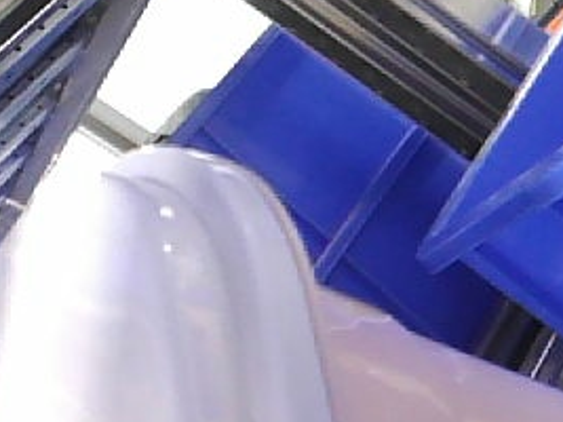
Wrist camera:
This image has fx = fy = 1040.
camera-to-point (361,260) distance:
0.909m.
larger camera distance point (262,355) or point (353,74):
Point (353,74).
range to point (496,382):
0.180m.
